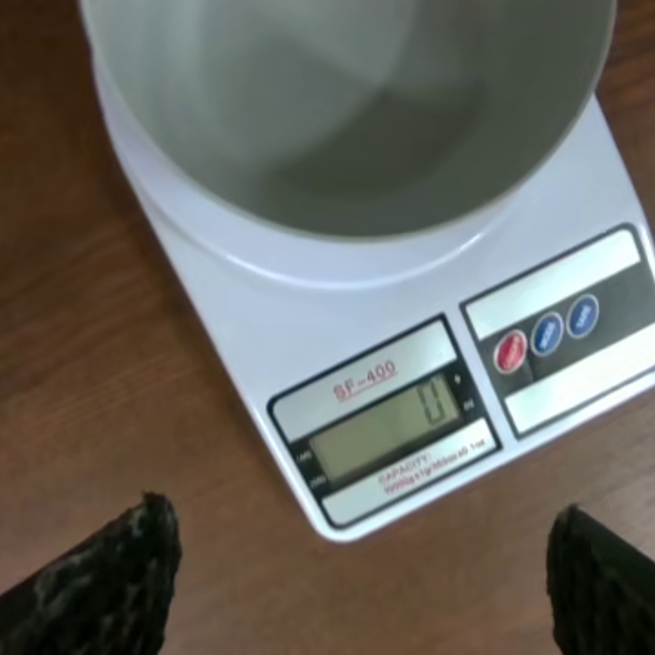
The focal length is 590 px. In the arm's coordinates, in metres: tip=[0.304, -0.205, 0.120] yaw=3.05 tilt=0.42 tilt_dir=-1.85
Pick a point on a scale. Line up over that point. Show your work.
Scale: at (423, 348)
Spot straight below the gripper: (344, 413)
Gap right in the picture: about 0.026 m
Gap up in the picture: about 0.022 m
Picture right, in the arm's axes = (cos(yaw), sin(yaw)) = (cos(3.05), sin(3.05)) = (-0.996, 0.091)
Picture up, in the arm's axes = (-sin(yaw), cos(yaw)) = (-0.091, -0.996)
Move = gap right * picture right + gap up * picture up = 0.026 * (-0.996, 0.091) + 0.022 * (-0.091, -0.996) = (-0.028, -0.020) m
New position = tip + move = (0.304, -0.205) + (-0.028, -0.020) = (0.276, -0.225) m
Length of the move = sqrt((-0.028)^2 + (-0.020)^2) = 0.034 m
Lined up before the move (within 0.02 m)? 0.034 >= 0.02, so no
